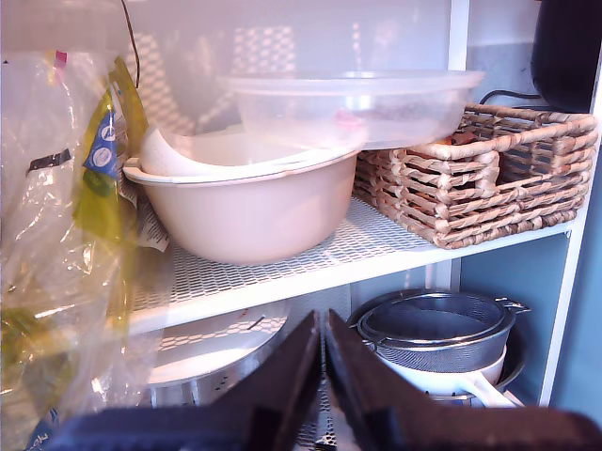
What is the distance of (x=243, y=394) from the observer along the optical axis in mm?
83

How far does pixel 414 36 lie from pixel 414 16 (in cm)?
2.5

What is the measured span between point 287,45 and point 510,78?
0.346 metres

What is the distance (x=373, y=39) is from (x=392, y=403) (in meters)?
0.612

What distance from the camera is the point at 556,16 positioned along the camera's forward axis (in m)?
0.616

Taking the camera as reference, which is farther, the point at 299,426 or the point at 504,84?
the point at 504,84

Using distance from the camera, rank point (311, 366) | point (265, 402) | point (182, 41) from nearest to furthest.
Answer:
point (265, 402) → point (311, 366) → point (182, 41)

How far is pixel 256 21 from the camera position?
568 mm

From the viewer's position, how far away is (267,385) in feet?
0.283

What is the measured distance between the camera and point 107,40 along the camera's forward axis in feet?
1.733

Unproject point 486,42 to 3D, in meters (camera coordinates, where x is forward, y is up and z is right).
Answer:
(0.633, 0.284, 0.259)

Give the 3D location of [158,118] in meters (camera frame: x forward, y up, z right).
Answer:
(0.587, 0.159, -0.210)

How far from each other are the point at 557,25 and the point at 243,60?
45.5cm

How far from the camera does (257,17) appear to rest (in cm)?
56.7

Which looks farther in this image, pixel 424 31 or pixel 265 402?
pixel 424 31

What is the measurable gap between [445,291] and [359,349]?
623 millimetres

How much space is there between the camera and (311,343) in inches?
4.22

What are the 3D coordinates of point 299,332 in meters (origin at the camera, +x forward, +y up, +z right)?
(0.114, -0.026, -0.003)

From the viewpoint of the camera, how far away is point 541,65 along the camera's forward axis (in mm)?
648

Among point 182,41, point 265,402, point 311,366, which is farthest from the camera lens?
point 182,41

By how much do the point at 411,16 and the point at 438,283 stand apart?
15.86 inches

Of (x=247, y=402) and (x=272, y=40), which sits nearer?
(x=247, y=402)

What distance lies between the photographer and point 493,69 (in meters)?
0.647
